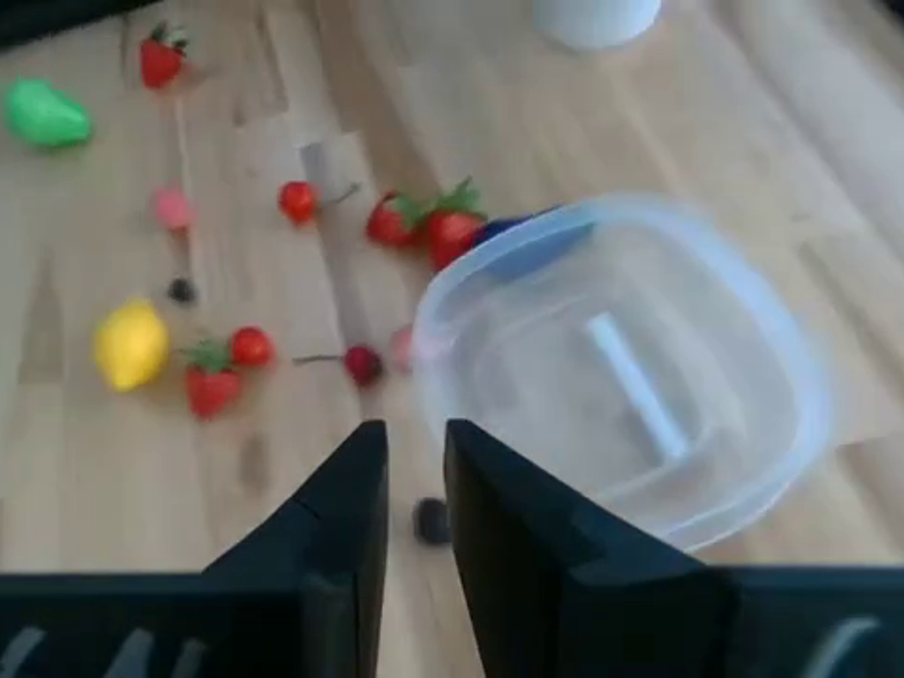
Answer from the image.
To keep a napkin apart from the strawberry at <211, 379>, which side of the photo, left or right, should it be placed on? Right.
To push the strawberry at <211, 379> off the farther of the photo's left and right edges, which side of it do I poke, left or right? Left.
